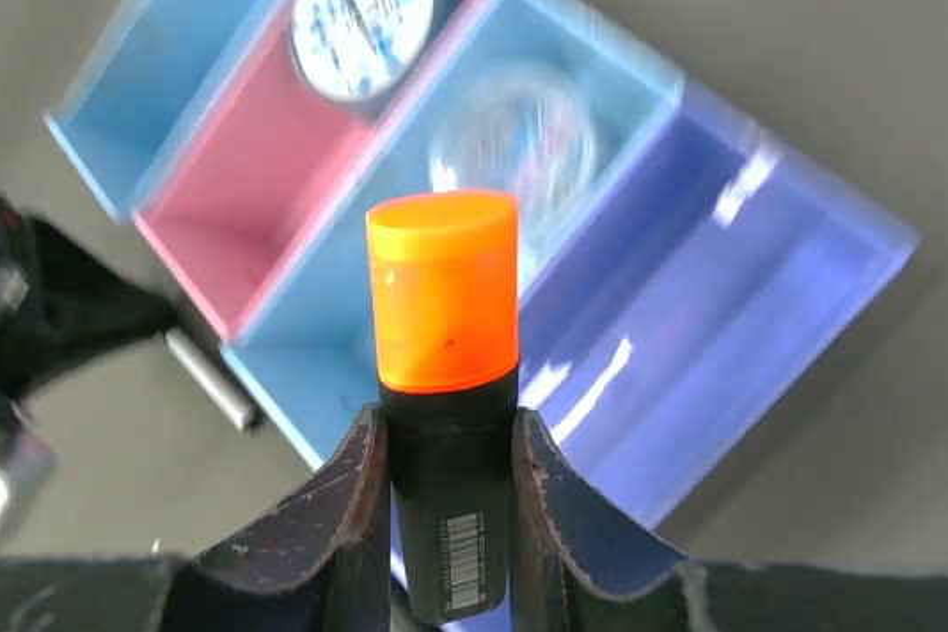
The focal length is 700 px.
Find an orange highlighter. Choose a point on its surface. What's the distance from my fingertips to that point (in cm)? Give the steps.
Where the fingertips would meet: pixel (458, 425), depth ≈ 14.9 cm
Orange highlighter: pixel (442, 249), depth ≈ 11.1 cm
Forward = object depth - fingertip depth = 11.1 - 14.9 = -3.8 cm
Right of the fingertips ≈ -0.1 cm
Down from the fingertips ≈ -3.3 cm
Distance = √(forward² + right² + down²) = √((-3.8)² + (-0.1)² + (-3.3)²) = 5.0 cm
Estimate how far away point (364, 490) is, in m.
0.098
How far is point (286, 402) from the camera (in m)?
0.255
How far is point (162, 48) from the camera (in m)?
0.318
